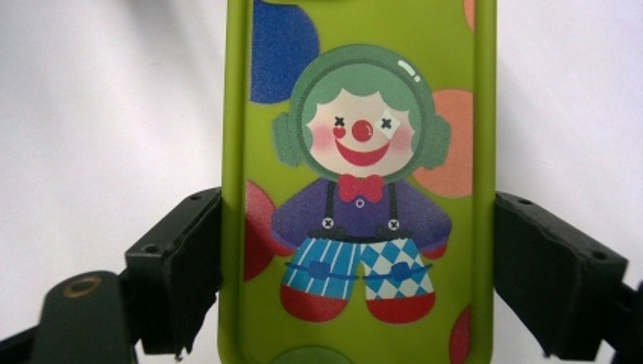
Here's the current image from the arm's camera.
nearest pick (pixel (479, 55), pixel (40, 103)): pixel (479, 55)
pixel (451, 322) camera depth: 77 mm
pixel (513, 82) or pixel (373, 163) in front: pixel (373, 163)
